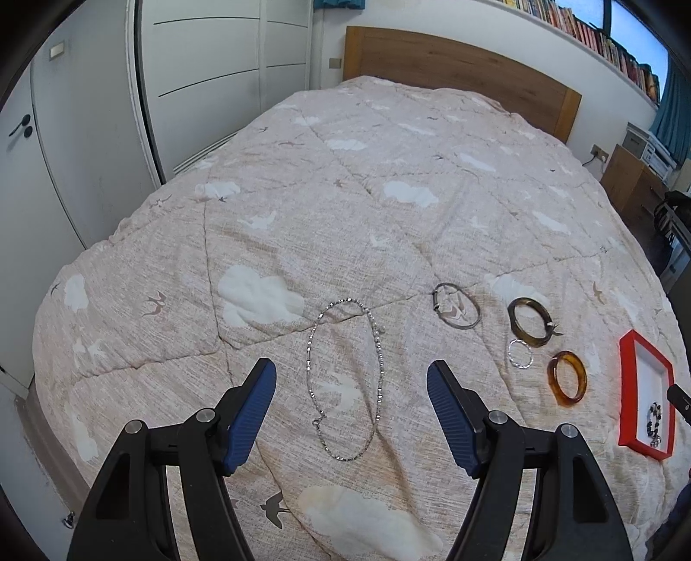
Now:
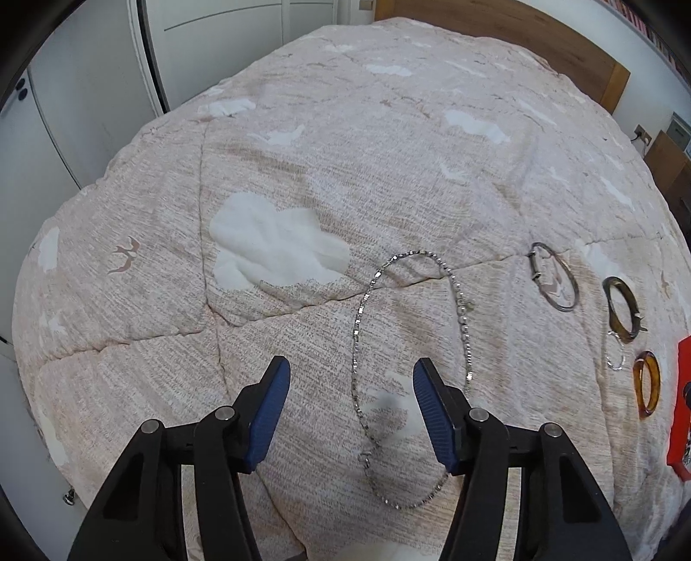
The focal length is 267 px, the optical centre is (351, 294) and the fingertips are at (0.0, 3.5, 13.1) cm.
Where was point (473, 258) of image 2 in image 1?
[385, 300]
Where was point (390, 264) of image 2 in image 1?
[328, 308]
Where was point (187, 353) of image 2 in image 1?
[207, 364]
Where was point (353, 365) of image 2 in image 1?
[307, 367]
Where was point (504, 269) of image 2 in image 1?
[406, 305]
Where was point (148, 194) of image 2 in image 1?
[167, 260]
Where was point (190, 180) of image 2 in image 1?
[199, 253]
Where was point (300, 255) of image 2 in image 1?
[275, 305]
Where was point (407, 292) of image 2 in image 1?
[340, 325]
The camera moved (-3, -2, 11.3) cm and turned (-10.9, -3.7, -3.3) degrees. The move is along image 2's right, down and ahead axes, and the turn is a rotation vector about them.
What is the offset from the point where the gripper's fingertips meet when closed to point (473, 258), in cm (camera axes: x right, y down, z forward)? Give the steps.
In image 1: (385, 300)
Lens distortion: too large to triangulate
Depth by eye ≈ 17.8 cm
Right of the camera ≈ 8.9 cm
Down from the camera ≈ -2.6 cm
Offset = (right, down, depth) − fingertips = (8.9, -2.6, 17.8) − (0.0, 3.5, 13.1) = (8.9, -6.1, 4.7) cm
Between the fingers? no
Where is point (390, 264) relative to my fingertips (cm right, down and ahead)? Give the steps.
In image 1: (328, 308)
Lens distortion: small
Corrected for the turn = (328, 308) rotated by (10.9, 3.7, 3.3) degrees = (346, 256)
Disparity in x = 346 − 390 = -44 px
Pixels from centre = 346 − 351 = -5 px
Depth = (focal length × move right − pixels from centre × move ahead) ÷ disparity = (267 × (-3) − (-5) × 11.3) ÷ (-44) = (-801 − (-56.5)) ÷ (-44) = -744.5 ÷ (-44) = 16.9 cm
Right of the camera = (x − centre x) × depth ÷ focal length = (390 − 351) × 16.9 ÷ 267 = 2.5 cm
Down from the camera = (y − centre y) × depth ÷ focal length = (264 − 294) × 16.9 ÷ 267 = -1.9 cm
Offset = (right, down, depth) − fingertips = (2.5, -1.9, 16.9) − (0.0, 3.5, 13.1) = (2.5, -5.4, 3.8) cm
Between the fingers? no
